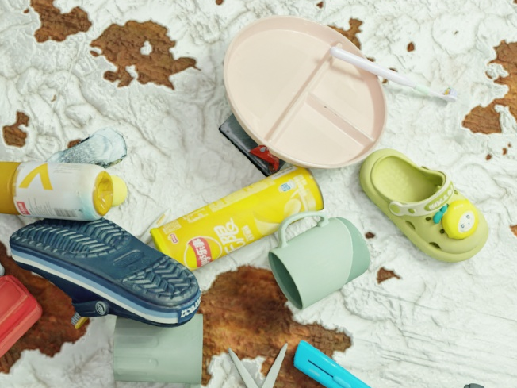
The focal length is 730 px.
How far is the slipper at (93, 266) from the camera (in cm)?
85.9
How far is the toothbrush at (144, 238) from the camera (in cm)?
91.4
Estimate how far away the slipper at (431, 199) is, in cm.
93.4
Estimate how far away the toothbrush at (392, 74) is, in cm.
97.2
